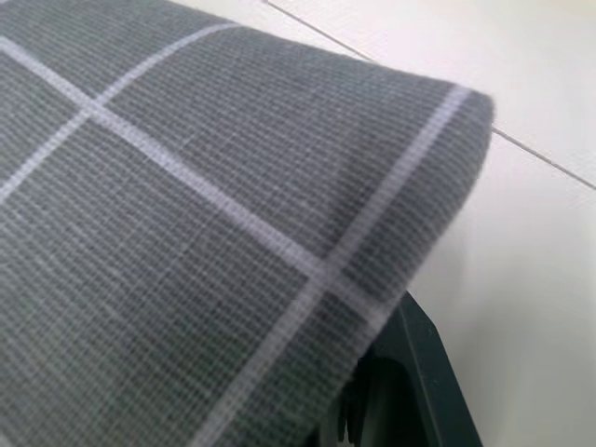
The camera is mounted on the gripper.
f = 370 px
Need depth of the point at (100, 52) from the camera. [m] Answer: 0.069 m.
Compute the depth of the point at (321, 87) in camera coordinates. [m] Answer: 0.063 m.
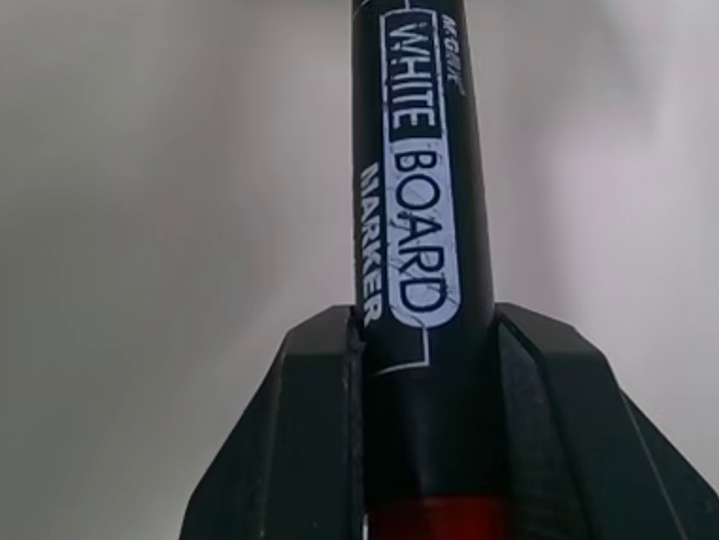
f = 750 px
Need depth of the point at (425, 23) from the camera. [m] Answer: 0.106 m.
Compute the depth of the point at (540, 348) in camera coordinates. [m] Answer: 0.078 m.
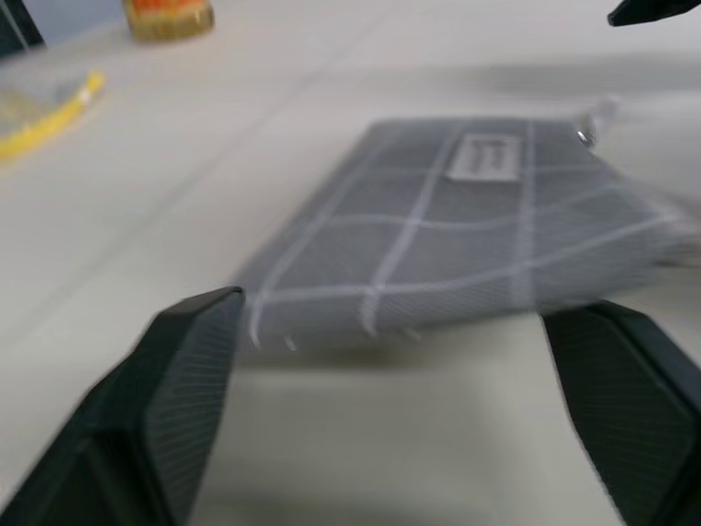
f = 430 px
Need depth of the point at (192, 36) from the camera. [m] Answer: 0.516 m.
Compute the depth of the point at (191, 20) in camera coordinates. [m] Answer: 0.504 m.
